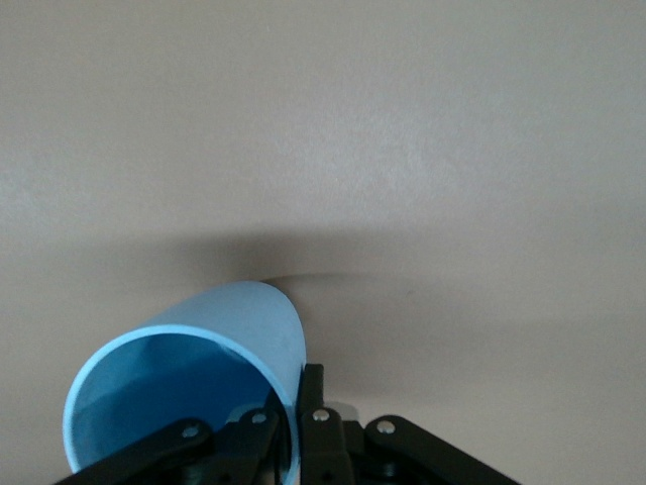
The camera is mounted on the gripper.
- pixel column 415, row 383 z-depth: 23.5 cm
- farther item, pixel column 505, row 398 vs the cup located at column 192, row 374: pixel column 505, row 398
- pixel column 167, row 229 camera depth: 22.6 cm
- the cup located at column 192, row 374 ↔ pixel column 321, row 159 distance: 13.2 cm
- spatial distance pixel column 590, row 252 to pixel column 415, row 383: 12.8 cm
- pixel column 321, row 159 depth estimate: 22.2 cm
